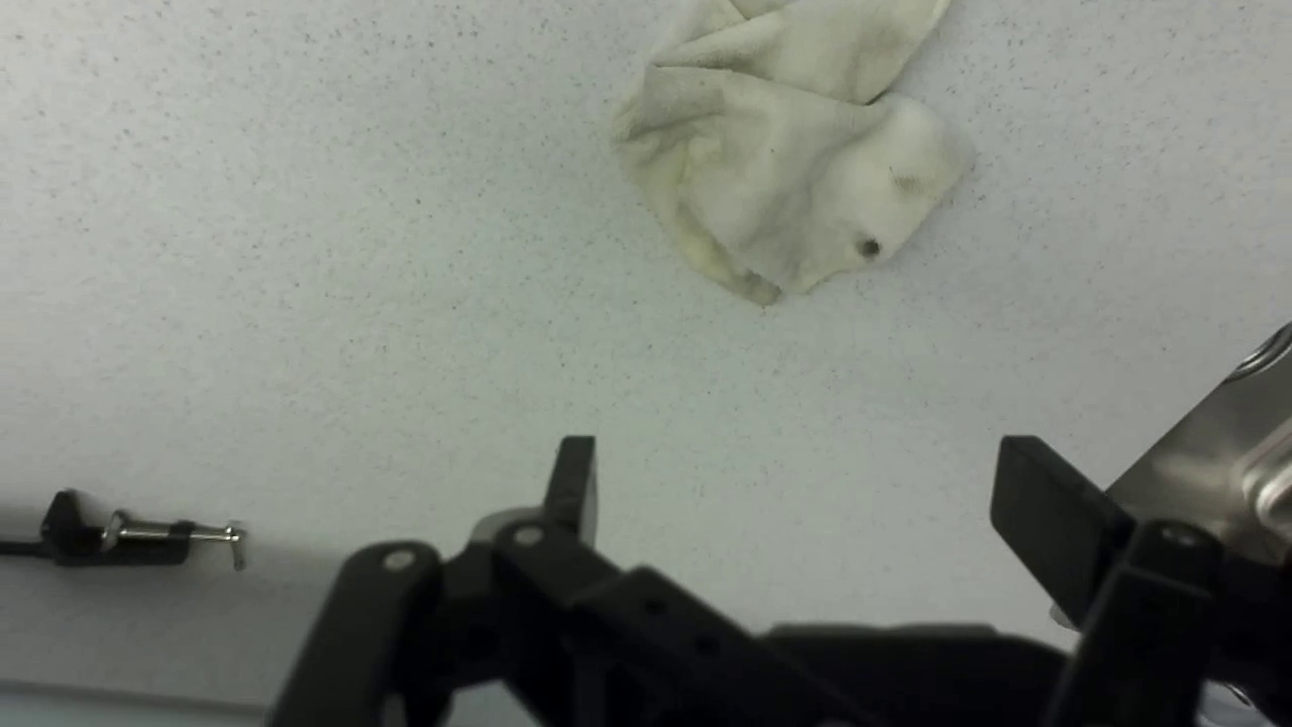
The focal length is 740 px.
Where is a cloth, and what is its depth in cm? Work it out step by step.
Pixel: (791, 165)
Edges: (617, 152), (972, 152)
Apparent span = 972 - 617 = 355 px
Actual span ≈ 19.0 cm
Distance = focal length * actual span / apparent span = 740 * 19.0 / 355 = 39.6 cm
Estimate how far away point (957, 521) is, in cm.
59.2
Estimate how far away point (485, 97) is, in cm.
36.4
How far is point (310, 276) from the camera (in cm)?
42.0
